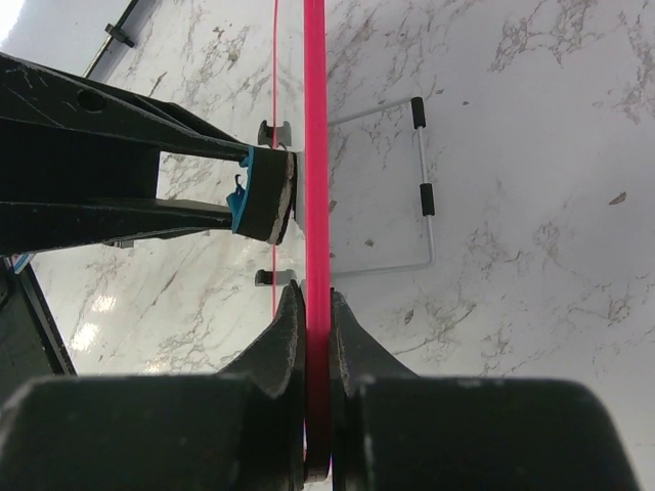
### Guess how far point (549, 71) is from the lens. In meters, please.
0.321

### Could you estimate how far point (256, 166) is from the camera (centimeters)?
15.3

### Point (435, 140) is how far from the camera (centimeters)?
35.4

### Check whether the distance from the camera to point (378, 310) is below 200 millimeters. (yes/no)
no

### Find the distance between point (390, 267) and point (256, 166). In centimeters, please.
21.9

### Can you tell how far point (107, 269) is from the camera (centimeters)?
53.1

